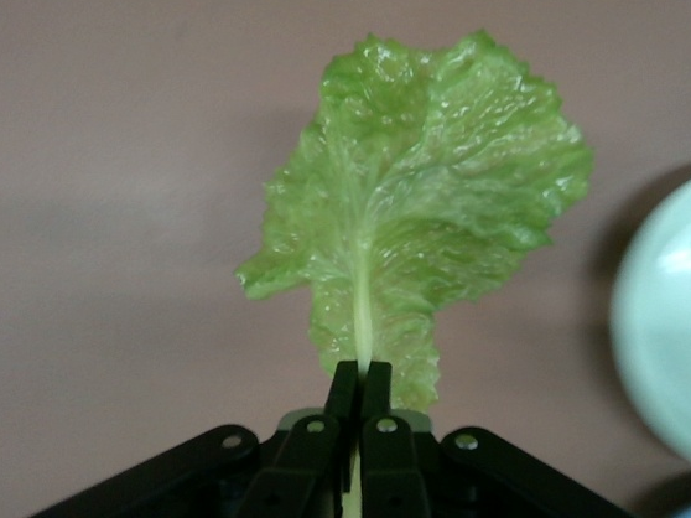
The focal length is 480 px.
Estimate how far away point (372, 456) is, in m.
0.102
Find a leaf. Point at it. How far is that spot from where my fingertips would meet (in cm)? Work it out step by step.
Where the fingertips would meet: at (362, 407), depth ≈ 16.4 cm
Leaf: at (434, 167), depth ≈ 16.1 cm
Forward = object depth − fingertip depth = 16.1 − 16.4 = -0.3 cm
Right of the fingertips ≈ 2.4 cm
Down from the fingertips ≈ -8.2 cm
Total distance = √(forward² + right² + down²) = √((-0.3)² + 2.4² + (-8.2)²) = 8.5 cm
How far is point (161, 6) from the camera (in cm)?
31.4
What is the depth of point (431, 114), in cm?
15.9
